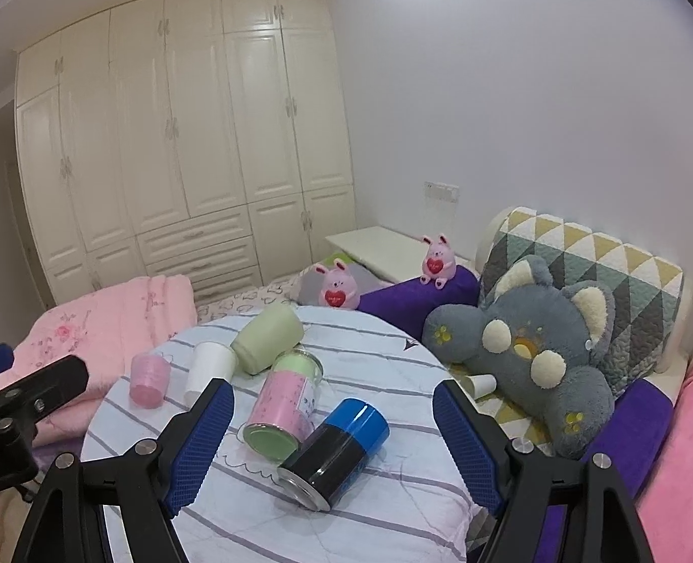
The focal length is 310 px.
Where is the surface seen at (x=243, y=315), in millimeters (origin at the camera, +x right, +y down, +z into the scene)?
(-211, 68, 615)

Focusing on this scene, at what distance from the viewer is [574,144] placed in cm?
74.1

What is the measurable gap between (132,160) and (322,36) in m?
1.56

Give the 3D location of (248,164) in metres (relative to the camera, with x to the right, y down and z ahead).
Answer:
(-0.638, -0.784, 1.891)

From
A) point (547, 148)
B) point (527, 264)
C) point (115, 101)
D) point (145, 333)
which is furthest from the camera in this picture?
point (115, 101)

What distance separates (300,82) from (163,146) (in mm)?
1009

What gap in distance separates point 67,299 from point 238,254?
4.456ft

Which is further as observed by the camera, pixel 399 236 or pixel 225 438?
pixel 399 236

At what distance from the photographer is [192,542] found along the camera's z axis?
0.634ft

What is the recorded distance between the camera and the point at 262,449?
0.29 m

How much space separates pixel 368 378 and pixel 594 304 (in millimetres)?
598

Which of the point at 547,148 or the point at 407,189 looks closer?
the point at 547,148

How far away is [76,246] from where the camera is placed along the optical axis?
4.908ft

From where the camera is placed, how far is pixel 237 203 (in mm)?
1944

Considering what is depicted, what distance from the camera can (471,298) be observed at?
97.6 centimetres

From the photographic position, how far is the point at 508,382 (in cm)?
70.4

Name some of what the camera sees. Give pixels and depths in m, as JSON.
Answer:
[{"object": "grey plush toy", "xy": [530, 351], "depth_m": 0.669}, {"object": "pink cup", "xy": [149, 379], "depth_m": 0.373}, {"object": "pink-and-green cup", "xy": [287, 407], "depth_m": 0.304}, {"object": "pale green cup", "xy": [268, 339], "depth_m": 0.445}, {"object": "small white cup", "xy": [482, 385], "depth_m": 0.740}, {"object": "blue-and-black cup", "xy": [335, 455], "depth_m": 0.248}]

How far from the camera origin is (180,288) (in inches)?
55.75
